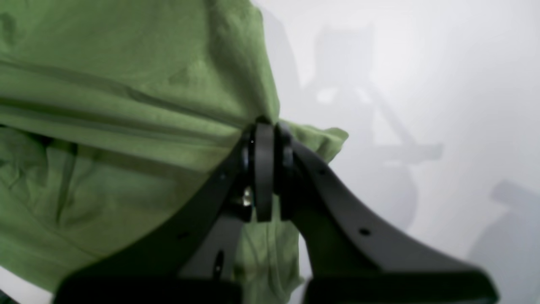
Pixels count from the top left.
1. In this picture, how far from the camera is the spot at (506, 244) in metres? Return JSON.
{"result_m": 0.216}
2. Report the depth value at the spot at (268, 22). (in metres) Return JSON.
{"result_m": 0.172}
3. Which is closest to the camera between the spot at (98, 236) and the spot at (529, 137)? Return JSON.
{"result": "spot at (98, 236)"}
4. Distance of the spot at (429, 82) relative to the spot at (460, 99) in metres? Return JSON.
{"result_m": 0.033}
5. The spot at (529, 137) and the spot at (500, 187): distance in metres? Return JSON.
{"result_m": 0.051}
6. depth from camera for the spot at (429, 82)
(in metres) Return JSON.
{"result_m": 0.190}
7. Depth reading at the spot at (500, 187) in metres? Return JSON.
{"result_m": 0.208}
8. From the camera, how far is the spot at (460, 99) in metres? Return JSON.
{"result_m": 0.194}
